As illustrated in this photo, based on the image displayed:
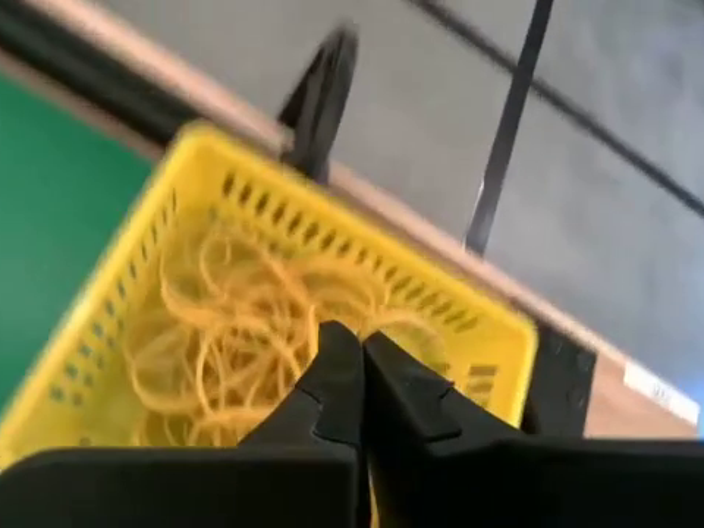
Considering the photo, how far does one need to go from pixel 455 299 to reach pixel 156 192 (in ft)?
0.387

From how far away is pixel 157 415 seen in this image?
157 mm

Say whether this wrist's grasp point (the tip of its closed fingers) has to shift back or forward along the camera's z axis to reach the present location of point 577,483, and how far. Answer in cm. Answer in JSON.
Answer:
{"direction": "back", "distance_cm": 7.3}

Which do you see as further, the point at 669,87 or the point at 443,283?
the point at 669,87

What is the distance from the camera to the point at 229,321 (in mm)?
163

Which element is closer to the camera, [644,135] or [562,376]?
[562,376]

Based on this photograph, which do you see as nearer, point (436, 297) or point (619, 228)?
point (436, 297)

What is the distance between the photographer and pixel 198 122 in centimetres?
20.3

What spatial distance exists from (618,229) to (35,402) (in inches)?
72.53

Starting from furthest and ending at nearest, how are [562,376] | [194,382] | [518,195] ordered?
[518,195] → [562,376] → [194,382]

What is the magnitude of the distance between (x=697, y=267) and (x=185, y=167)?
6.966 feet

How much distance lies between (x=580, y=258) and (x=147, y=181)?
1.568 metres

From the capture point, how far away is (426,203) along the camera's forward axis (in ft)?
4.369

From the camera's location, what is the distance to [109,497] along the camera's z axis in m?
0.033

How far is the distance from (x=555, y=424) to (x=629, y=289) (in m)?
1.603

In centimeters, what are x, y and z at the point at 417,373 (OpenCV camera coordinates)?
(1.1, 1.9, 8.2)

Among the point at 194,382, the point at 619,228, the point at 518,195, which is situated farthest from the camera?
the point at 619,228

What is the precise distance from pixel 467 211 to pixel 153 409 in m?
1.313

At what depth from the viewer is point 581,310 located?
1.499m

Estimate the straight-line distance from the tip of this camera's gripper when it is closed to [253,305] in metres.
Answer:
0.074

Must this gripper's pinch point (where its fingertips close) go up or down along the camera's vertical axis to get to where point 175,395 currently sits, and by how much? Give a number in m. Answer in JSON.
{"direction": "down", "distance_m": 0.025}

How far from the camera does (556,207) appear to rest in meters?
1.561

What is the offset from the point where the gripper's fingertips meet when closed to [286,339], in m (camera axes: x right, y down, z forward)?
(-0.025, 0.008, 0.060)

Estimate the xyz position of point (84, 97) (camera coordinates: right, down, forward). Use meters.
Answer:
(-0.113, -0.070, 0.190)

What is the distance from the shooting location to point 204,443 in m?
0.154

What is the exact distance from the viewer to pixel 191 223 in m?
0.173

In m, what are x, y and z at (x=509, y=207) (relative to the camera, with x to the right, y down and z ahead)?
(0.469, -0.169, 1.469)
